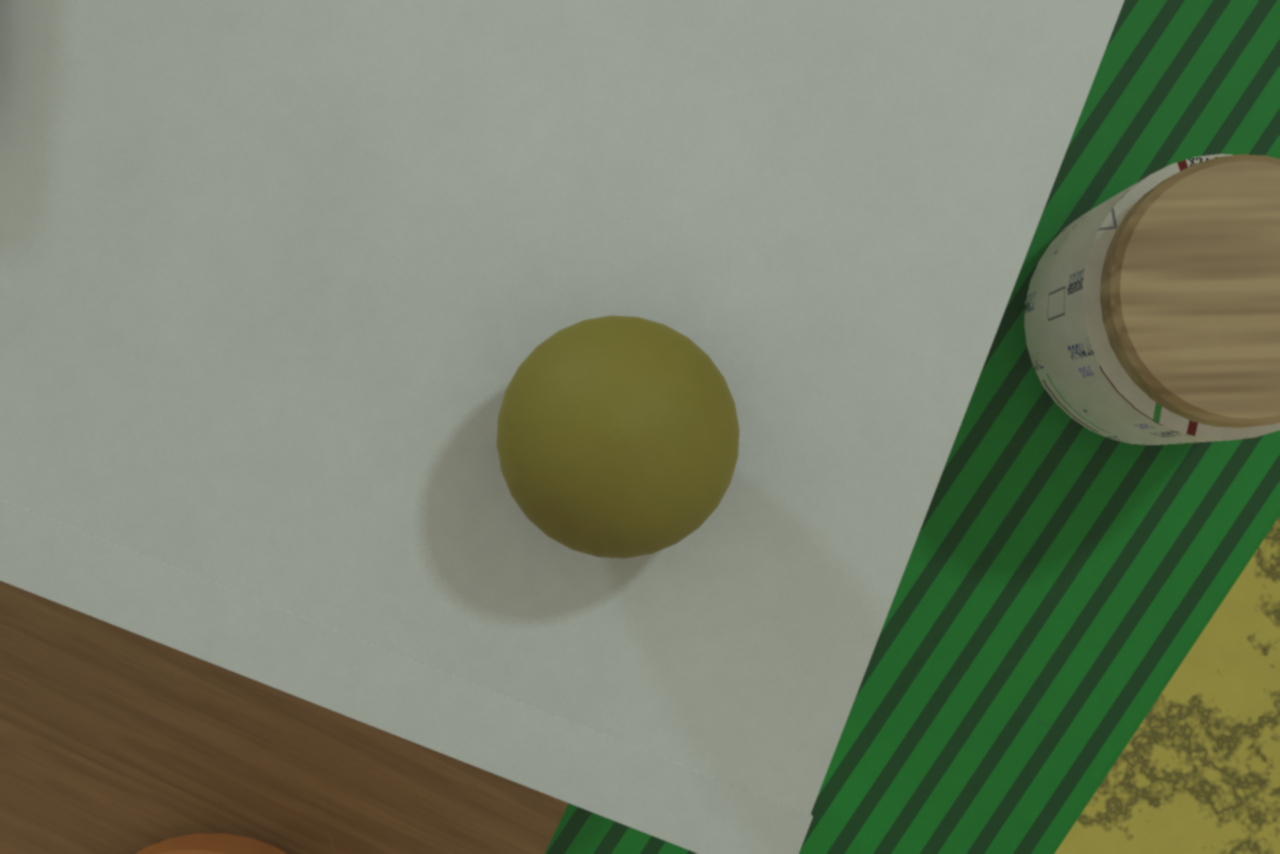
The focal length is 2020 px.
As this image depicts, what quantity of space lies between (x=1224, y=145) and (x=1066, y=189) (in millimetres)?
49

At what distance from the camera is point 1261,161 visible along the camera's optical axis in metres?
0.50

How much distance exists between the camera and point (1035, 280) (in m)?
0.59

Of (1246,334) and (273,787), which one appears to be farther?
(273,787)

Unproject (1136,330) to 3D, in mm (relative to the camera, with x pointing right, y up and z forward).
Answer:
(123, 24, 502)

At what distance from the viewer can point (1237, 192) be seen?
503mm

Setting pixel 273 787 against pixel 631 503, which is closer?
pixel 631 503

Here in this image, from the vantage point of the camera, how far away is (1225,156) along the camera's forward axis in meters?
0.51

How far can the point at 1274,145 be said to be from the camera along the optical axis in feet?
2.00

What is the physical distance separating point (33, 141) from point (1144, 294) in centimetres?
27.6

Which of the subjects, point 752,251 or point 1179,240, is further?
point 1179,240

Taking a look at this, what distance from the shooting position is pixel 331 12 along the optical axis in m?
0.35

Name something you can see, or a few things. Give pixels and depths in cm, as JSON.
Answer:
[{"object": "ball", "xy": [618, 437], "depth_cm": 31.2}]

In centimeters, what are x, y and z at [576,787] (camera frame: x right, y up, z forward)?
(-1.1, -6.2, 35.0)

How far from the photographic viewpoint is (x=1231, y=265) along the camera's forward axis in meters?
0.50

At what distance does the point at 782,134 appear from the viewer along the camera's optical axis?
13.91 inches

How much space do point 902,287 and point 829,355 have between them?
0.02m
